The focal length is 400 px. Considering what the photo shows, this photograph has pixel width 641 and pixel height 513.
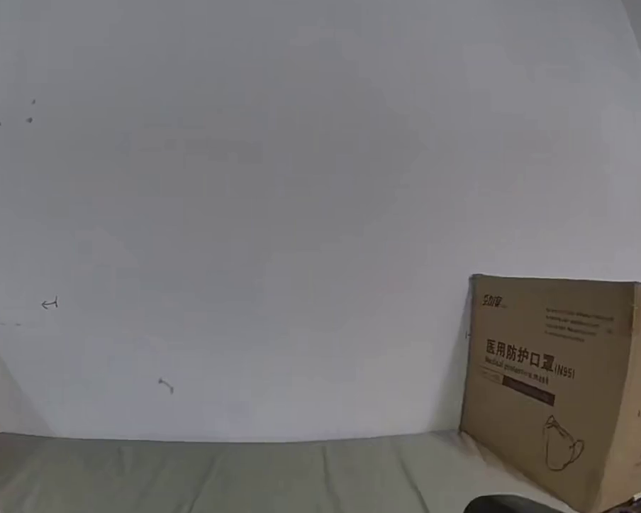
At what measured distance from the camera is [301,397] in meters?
1.094

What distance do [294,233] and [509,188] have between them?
771 mm

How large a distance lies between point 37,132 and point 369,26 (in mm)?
1071

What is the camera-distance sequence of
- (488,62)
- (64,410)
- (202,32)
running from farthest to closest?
1. (488,62)
2. (202,32)
3. (64,410)

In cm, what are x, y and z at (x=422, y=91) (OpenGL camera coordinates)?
(34.3, 52.9, -123.7)

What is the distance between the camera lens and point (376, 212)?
3.857 ft

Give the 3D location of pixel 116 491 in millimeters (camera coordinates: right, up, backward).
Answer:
(-413, -494, -669)

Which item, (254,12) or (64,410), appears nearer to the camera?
(64,410)

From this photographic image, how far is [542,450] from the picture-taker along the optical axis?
2.777 feet

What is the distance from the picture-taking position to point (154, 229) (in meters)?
1.010

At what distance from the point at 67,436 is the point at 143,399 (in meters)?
0.270

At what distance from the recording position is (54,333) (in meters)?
0.920

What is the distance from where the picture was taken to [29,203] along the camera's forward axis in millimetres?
918

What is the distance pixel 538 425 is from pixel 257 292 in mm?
823

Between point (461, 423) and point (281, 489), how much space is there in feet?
2.326

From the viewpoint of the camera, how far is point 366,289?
115.8 centimetres

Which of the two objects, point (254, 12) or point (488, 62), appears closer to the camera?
point (254, 12)

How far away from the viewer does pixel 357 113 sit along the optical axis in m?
1.175

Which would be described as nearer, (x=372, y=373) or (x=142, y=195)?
(x=142, y=195)

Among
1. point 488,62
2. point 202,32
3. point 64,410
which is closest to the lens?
point 64,410

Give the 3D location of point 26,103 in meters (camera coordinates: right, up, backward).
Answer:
(-0.826, 0.493, -0.923)

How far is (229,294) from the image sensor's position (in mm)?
1055

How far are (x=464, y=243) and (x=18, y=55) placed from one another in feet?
4.956
